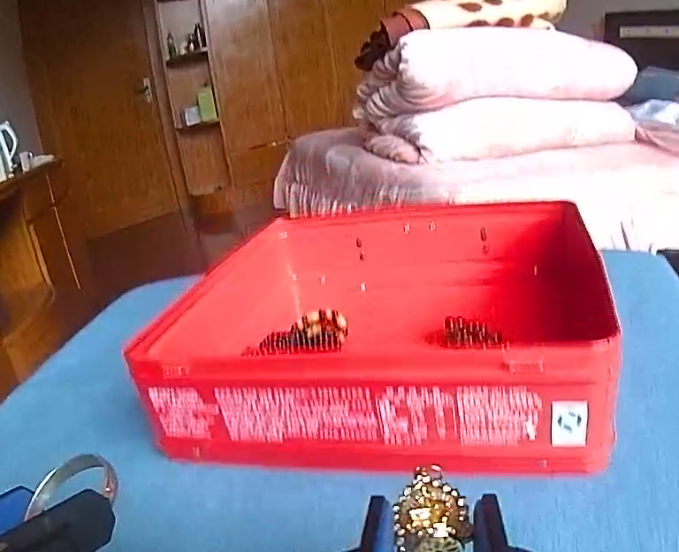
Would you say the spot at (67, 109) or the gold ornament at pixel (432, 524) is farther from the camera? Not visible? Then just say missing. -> The more distant is the spot at (67, 109).
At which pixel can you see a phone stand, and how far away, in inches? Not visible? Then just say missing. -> missing
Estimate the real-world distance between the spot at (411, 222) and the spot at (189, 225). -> 131.5 inches or so.
